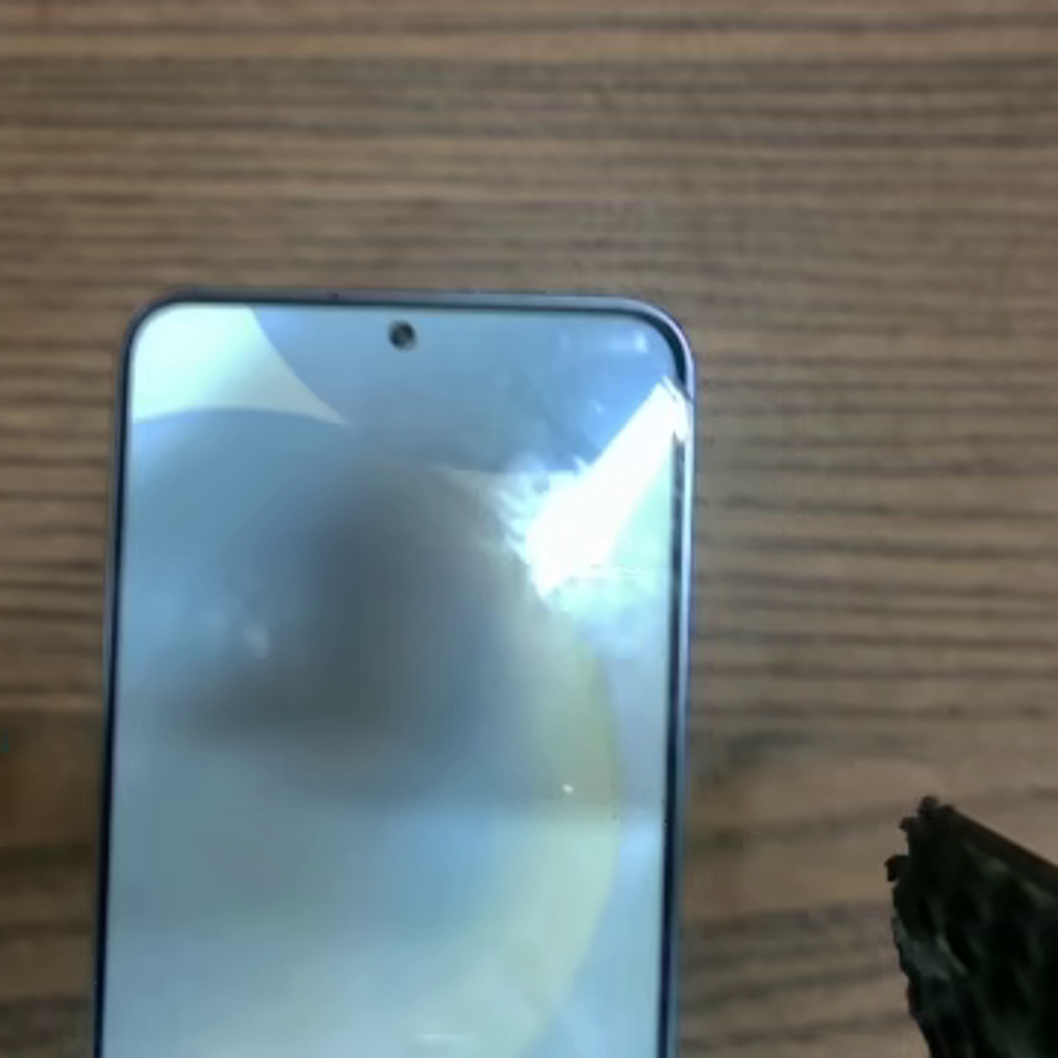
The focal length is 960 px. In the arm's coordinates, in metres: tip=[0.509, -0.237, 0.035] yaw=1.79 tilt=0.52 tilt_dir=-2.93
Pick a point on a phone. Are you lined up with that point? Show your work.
Phone: at (395, 636)
Where the gripper would land: (379, 811)
Gap right in the image: about 0.002 m
Gap up in the image: about 0.022 m
Image right, in the arm's axes = (cos(yaw), sin(yaw)) = (cos(1.79), sin(1.79)) = (-0.217, 0.976)
Image up, in the arm's axes = (-sin(yaw), cos(yaw)) = (-0.976, -0.217)
Move = gap right * image right + gap up * image up = 0.002 * (-0.217, 0.976) + 0.022 * (-0.976, -0.217) = (-0.022, -0.003) m
Target = tip + move = (0.509, -0.237) + (-0.022, -0.003) = (0.487, -0.240) m
Distance to move = sqrt((-0.022)^2 + (-0.003)^2) = 0.022 m
Lined up (within 0.02 m)? 0.022 >= 0.02, so no
